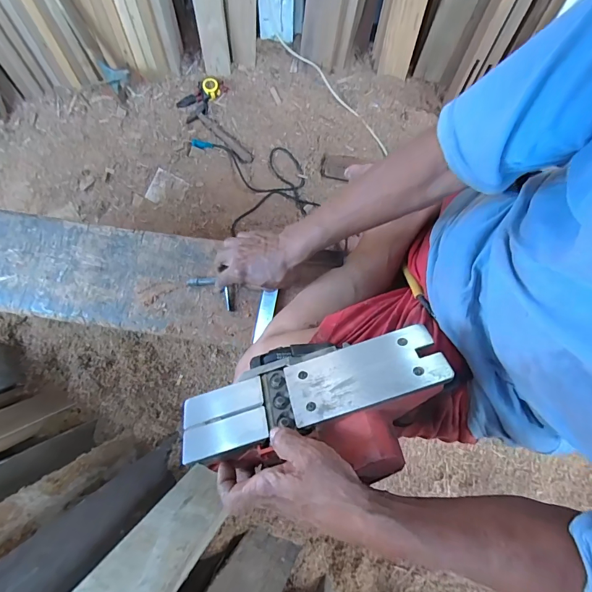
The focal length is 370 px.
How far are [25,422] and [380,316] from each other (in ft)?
3.335

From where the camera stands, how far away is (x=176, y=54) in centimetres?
129.8

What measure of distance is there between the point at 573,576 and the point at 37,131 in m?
1.773

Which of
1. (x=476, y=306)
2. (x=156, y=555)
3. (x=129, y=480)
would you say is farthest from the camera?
(x=129, y=480)

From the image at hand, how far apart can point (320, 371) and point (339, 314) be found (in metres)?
0.117

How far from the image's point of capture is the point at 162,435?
3.307 feet

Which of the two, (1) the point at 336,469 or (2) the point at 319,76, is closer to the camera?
(1) the point at 336,469

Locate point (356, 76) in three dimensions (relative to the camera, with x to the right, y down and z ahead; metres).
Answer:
(0.221, -0.804, 1.356)

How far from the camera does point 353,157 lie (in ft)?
4.205

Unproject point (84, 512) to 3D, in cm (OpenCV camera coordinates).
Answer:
(-40.9, 42.0, 71.6)

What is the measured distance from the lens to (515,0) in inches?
39.68

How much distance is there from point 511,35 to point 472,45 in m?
0.173

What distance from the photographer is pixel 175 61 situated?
4.282ft

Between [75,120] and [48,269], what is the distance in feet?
3.252

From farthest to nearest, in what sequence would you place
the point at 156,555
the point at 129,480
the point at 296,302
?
the point at 129,480
the point at 156,555
the point at 296,302

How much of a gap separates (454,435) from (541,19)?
3.966 feet

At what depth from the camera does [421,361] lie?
0.381m

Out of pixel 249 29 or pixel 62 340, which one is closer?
pixel 62 340

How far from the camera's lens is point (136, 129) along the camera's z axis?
1333mm

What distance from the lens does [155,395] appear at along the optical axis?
1091mm

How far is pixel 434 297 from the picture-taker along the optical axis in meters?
0.479

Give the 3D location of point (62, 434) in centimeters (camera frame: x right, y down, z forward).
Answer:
(-63.4, 37.4, 100.1)

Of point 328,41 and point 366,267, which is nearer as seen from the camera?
point 366,267
